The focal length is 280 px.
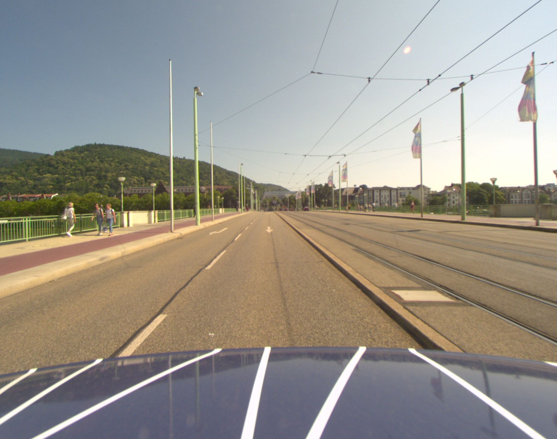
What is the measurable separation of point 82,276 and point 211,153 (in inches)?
857

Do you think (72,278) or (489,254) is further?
(489,254)

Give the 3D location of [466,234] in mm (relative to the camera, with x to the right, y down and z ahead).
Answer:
(9490, 751, 14714)

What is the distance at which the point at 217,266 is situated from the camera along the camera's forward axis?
7875 mm

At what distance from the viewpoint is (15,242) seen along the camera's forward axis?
35.8 ft

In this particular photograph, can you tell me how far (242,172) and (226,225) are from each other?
36200mm

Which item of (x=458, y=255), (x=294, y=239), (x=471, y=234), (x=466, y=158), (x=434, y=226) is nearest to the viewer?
(x=458, y=255)

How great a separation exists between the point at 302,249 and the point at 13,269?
847 cm

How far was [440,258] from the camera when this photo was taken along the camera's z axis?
7978 millimetres

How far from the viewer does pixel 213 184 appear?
90.4 feet

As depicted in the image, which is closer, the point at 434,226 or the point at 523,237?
the point at 523,237

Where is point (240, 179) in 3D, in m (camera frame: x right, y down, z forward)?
(-7.57, -7.88, 53.99)

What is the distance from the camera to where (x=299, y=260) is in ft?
27.8

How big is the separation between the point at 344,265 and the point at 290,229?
38.1 feet

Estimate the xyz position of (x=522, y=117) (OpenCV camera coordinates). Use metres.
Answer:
(13.46, -5.68, 15.89)

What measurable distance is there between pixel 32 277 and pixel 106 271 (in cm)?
161

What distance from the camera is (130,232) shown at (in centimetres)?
1665

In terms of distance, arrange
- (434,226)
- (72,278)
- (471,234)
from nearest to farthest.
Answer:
1. (72,278)
2. (471,234)
3. (434,226)

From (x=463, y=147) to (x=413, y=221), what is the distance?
24.3 ft

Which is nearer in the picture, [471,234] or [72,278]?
[72,278]

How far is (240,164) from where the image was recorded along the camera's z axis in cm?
5392

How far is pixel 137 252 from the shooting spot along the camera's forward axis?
10.4m

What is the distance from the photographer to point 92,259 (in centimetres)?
839
